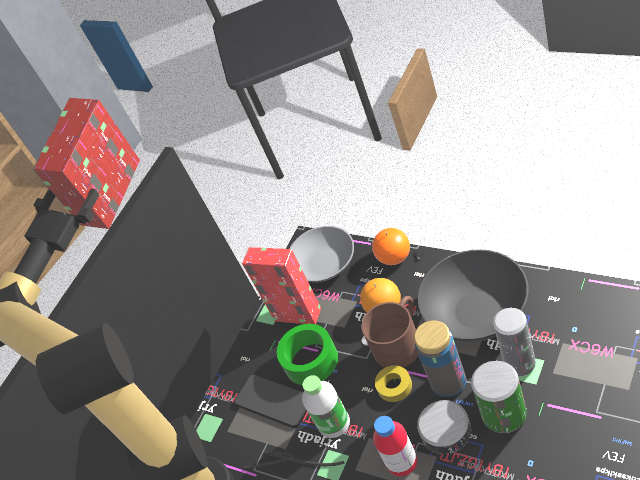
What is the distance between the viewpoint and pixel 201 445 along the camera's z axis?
151.4 centimetres

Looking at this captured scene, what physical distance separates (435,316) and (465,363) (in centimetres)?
10.6

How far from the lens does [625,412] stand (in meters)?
1.469

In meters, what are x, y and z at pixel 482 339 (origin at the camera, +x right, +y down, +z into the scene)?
(0.278, 0.170, 1.578)

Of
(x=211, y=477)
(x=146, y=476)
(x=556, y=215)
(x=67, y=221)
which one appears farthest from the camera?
(x=556, y=215)

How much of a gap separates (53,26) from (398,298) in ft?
6.795

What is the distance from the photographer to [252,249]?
1679 millimetres

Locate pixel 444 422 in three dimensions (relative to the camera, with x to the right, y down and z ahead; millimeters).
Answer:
(204, 299, 1511)

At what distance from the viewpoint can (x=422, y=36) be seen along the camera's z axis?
3639mm

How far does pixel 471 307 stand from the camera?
167.9cm

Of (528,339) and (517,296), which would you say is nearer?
(528,339)

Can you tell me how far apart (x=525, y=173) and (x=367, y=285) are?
1472 millimetres

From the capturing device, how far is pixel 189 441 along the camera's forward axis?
1.443m

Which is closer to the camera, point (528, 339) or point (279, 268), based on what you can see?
point (528, 339)

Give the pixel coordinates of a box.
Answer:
(282,285)

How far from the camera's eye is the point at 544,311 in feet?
5.358

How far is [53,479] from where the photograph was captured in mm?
1767

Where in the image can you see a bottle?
(394, 446)

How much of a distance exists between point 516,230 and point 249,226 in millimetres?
932
